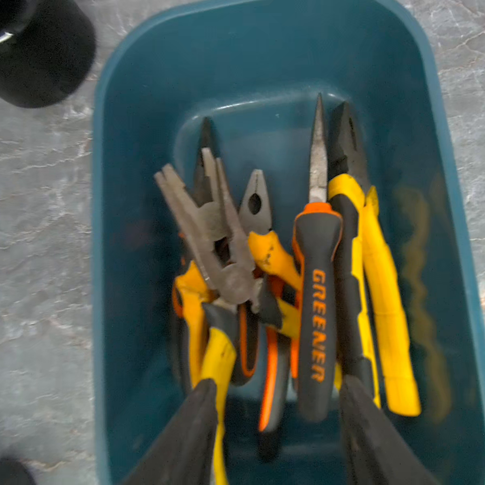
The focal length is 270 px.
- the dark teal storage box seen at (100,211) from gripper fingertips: 10.7 cm.
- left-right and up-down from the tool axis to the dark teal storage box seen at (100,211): Left: 8.1 cm, then up: 4.1 cm.
